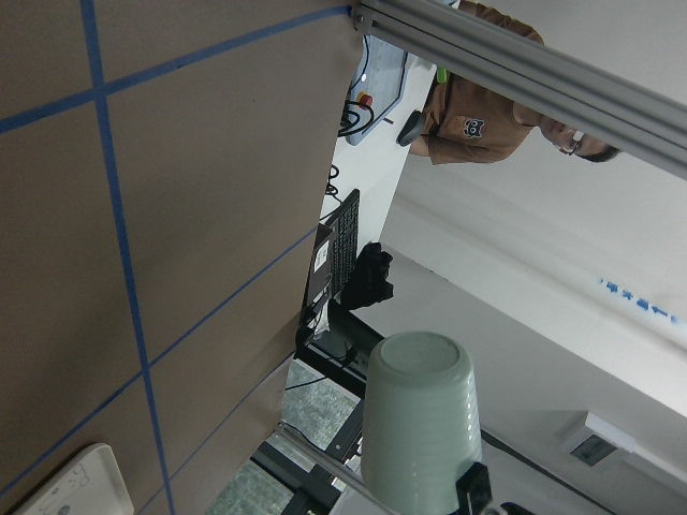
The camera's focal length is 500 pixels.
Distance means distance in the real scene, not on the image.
Prompt: How much is the distance from the point at (x=206, y=411) to the point at (x=2, y=364)?
Response: 51.7 cm

Prompt: Could you estimate how far the point at (x=114, y=241) is from the camera?
Response: 47.8 cm

Prompt: The point at (x=206, y=411) further away than the point at (x=217, y=335)? Reply YES or NO.
Response: YES

Prompt: Depth to the point at (x=413, y=37), please.
Response: 60.9 cm

